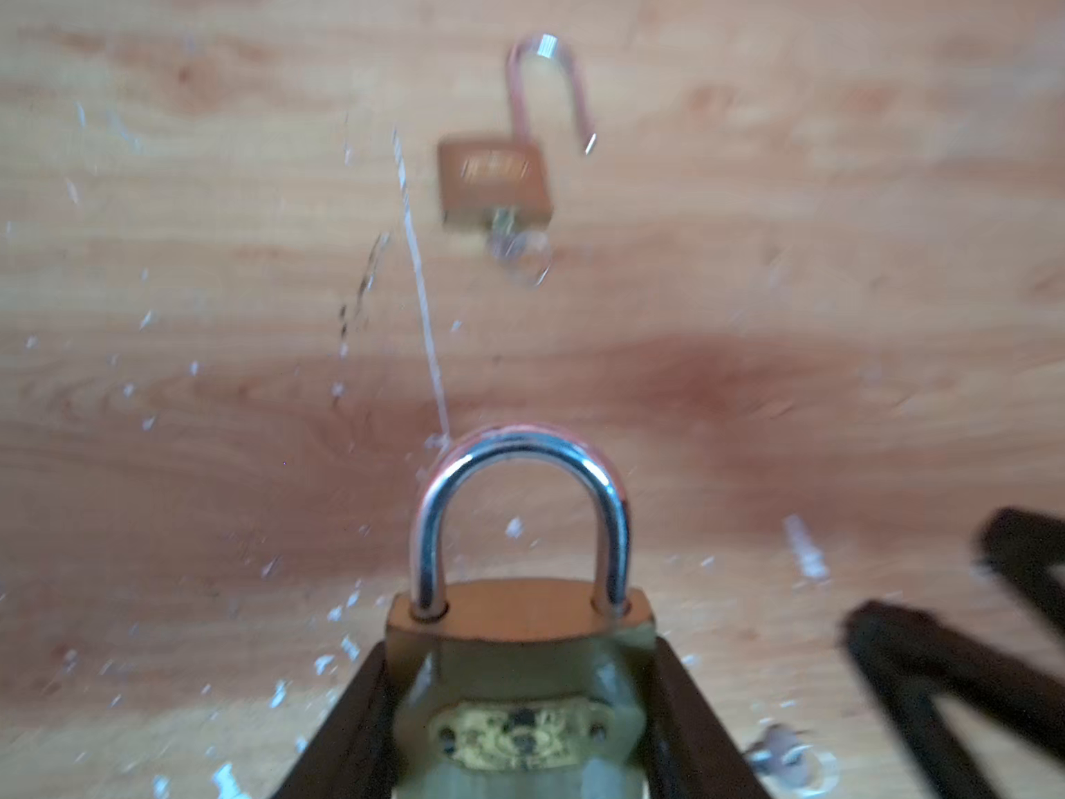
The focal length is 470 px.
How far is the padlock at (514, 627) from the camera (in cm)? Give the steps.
Real size ~ 4.6 cm
Opposite edges: (386, 627), (654, 627)
Apparent size = 654 - 386 = 268 px
Depth = focal length * real size / apparent size = 470 * 4.6 / 268 = 8.1 cm
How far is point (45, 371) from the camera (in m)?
0.205
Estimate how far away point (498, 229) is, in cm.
24.8
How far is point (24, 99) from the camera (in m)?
0.244
